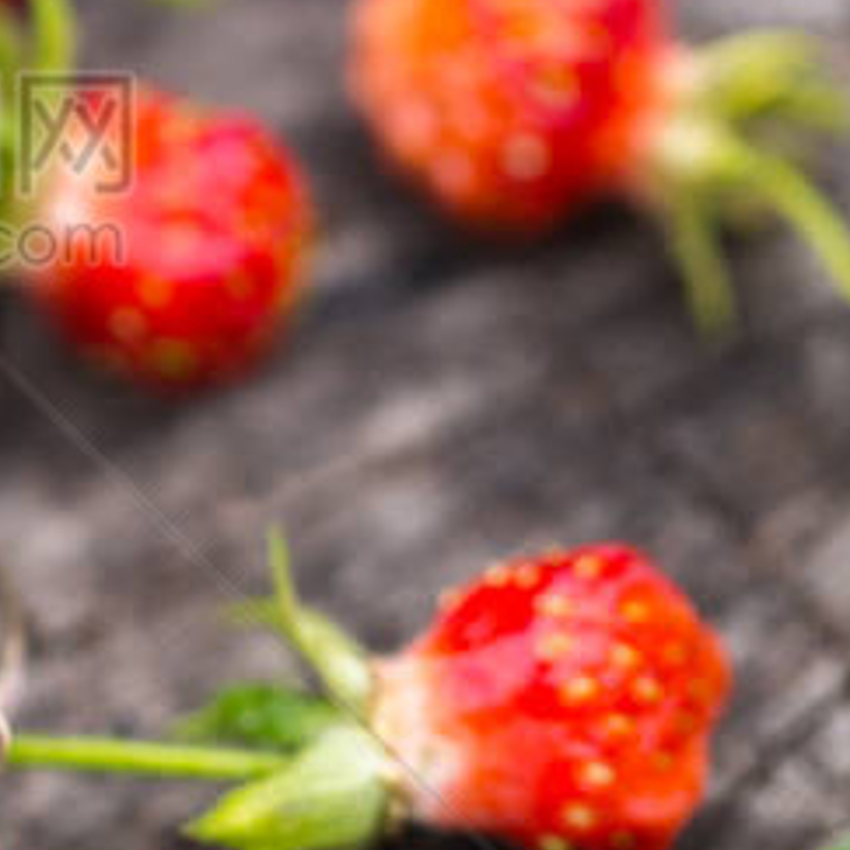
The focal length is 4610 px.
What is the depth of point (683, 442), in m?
0.214
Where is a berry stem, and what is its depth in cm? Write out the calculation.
Location: (134, 757)
Opposite edges: (8, 746), (267, 764)
Size in pixels = √((267 - 8)² + (764 - 746)²) = 260 px
Actual size ≈ 1.1 cm
Distance = focal length × actual size / size in pixels = 4610 × 1.1 / 260 = 19.5 cm
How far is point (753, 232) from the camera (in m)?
0.223
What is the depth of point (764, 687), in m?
0.203
